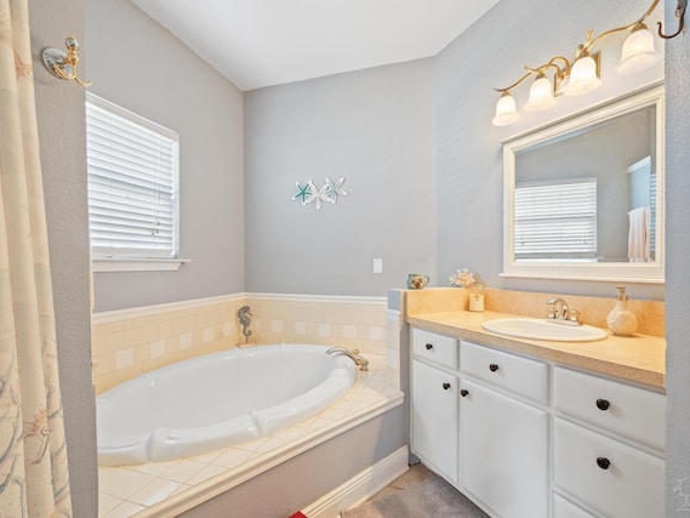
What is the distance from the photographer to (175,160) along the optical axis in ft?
7.44

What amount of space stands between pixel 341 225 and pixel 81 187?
6.37ft

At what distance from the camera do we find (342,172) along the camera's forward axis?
103 inches

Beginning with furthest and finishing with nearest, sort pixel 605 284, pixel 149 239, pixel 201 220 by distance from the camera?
pixel 201 220, pixel 149 239, pixel 605 284

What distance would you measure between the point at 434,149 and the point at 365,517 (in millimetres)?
2331

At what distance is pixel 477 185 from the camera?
2076mm

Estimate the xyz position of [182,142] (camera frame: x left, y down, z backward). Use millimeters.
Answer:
(1172, -842, -2314)

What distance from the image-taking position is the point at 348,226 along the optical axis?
2608 mm

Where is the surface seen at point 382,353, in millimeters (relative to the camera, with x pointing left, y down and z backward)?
(-298, 742, -2459)

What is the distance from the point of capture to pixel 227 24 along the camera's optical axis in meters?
2.11

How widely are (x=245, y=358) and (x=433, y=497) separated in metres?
1.48

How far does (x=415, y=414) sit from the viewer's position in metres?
1.80

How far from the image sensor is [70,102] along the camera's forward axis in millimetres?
764

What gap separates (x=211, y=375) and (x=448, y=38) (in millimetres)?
2877

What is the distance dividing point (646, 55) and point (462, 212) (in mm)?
1144

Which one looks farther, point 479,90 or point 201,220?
point 201,220

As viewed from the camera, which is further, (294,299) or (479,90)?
(294,299)

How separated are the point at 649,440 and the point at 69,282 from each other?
157cm

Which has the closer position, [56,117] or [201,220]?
[56,117]

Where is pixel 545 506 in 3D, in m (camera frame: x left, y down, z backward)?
(-0.72, 0.89, -1.11)

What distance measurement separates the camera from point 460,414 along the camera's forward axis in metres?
1.50

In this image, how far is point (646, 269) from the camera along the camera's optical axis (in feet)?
4.23

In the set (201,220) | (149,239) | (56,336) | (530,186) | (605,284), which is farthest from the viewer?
(201,220)
